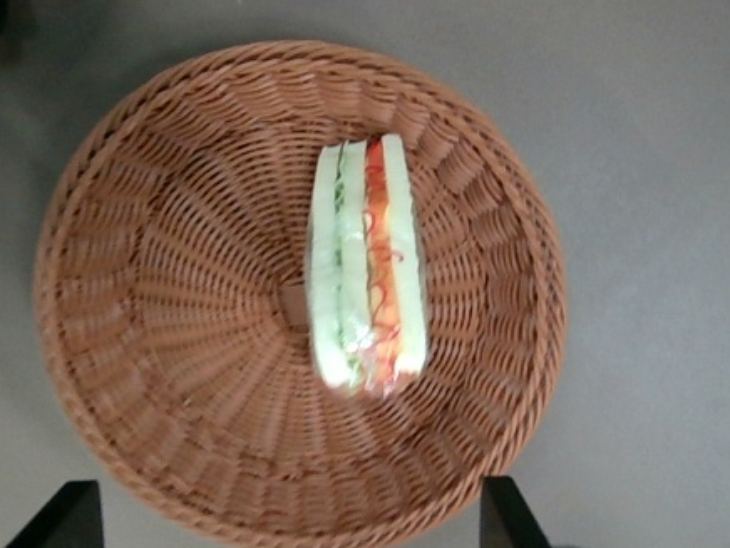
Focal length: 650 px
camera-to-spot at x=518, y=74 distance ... 379 mm
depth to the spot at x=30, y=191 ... 405 mm
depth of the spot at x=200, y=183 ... 384 mm
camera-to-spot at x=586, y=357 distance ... 413 mm
